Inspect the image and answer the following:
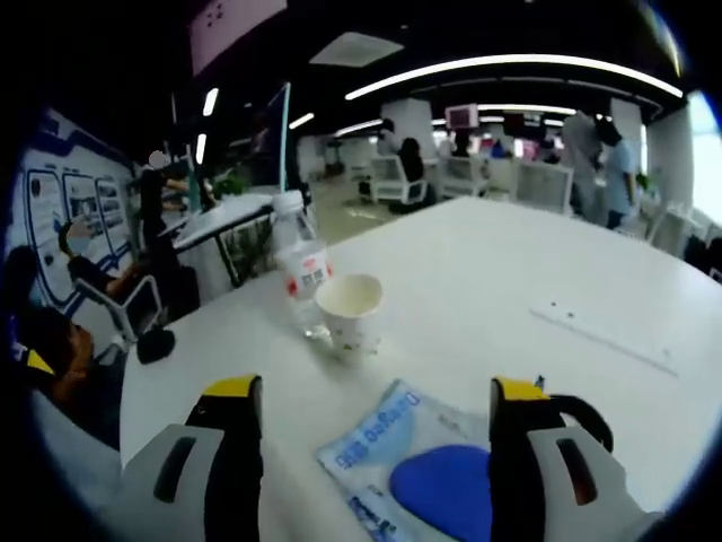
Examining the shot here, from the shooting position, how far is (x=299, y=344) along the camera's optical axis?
0.938ft

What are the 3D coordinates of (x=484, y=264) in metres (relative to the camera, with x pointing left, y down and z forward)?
(-0.205, -0.021, 0.403)

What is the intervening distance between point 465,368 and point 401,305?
13.6cm

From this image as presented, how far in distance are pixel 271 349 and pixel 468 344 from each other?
24.4cm

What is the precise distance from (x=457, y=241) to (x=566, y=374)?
1.250 feet

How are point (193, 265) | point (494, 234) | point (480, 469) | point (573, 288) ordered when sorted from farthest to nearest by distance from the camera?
point (193, 265) → point (494, 234) → point (573, 288) → point (480, 469)

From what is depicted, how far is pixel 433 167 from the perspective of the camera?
2.585 m

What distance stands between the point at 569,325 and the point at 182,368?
21.38 inches

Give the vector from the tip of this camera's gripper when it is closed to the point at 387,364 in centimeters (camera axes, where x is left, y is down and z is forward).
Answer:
(-0.5, 3.9, 11.7)

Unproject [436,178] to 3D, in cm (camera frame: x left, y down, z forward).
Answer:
(-75.8, -115.3, 260.7)

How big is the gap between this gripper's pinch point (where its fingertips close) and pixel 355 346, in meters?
0.098

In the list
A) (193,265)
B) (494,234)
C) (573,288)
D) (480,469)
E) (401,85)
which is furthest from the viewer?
(401,85)

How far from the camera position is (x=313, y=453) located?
0.160m

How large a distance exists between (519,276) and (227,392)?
42.0cm

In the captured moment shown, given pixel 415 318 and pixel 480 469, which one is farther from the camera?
pixel 415 318

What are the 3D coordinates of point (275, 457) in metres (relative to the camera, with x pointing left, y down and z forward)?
(0.085, 0.160, 0.153)

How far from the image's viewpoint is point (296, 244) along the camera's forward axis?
9.31 inches

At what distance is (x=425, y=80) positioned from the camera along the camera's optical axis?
12.795 ft

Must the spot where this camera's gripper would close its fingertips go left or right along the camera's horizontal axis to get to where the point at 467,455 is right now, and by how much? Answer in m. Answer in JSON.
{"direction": "right", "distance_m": 0.061}

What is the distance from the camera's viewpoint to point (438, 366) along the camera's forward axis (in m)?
0.232

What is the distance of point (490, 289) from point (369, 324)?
0.729 feet

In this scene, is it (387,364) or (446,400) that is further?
(387,364)

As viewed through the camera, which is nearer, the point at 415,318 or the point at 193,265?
the point at 415,318

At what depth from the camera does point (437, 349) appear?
253mm

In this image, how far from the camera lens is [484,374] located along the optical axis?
21.0 cm

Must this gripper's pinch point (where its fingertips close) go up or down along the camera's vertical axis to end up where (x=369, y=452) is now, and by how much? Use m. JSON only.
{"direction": "down", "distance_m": 0.085}

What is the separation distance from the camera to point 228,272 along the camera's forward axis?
4.441 feet
